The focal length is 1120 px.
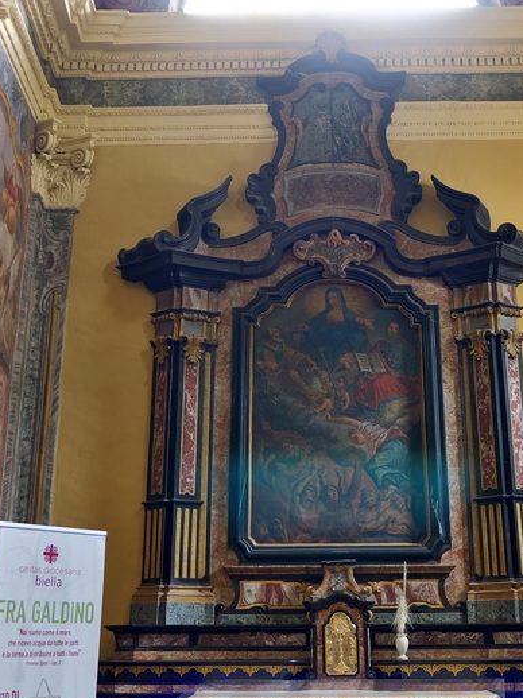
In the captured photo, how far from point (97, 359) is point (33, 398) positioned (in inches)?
26.5

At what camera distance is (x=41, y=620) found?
593 centimetres

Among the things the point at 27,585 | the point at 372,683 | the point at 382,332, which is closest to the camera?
the point at 27,585

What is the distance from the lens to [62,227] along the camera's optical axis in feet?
33.0

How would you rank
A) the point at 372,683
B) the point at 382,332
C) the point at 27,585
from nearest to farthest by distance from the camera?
the point at 27,585 → the point at 372,683 → the point at 382,332

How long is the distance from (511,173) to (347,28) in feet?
6.82

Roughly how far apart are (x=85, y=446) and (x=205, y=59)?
3744 mm

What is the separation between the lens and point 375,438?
9.43m

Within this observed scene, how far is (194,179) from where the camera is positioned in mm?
10250

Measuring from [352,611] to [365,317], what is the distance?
257 cm

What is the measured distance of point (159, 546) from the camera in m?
9.14

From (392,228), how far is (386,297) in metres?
0.64

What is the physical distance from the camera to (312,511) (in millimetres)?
9303

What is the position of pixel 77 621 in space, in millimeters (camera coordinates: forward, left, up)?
(6129, 959, -1424)

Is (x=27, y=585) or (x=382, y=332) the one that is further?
(x=382, y=332)

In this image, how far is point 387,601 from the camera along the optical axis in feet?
29.8

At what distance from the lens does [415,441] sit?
9396 millimetres

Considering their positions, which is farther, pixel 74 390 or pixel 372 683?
pixel 74 390

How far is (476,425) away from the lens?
9291 millimetres

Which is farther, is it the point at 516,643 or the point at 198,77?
the point at 198,77

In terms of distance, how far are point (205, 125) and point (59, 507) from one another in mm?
3644

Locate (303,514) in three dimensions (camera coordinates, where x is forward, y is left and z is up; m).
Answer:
(9.30, -0.35, -1.34)

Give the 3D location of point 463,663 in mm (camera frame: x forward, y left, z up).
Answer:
(8266, -1468, -2272)
